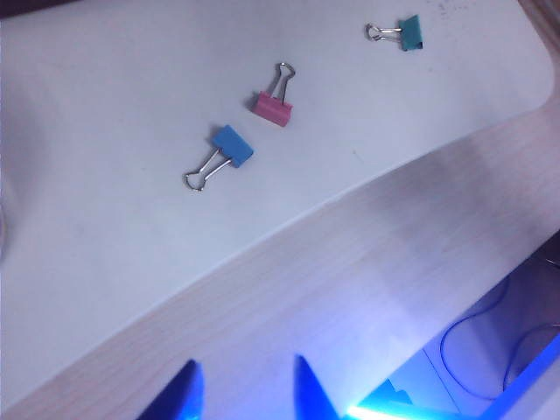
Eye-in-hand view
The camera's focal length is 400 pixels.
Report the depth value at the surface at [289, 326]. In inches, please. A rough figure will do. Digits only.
12
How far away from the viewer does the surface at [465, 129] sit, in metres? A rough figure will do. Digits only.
0.34
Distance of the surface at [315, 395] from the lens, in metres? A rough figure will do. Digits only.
0.08
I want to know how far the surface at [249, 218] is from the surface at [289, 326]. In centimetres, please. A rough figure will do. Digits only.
11
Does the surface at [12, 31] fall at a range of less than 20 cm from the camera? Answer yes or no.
no
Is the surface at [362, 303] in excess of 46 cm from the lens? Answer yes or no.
no
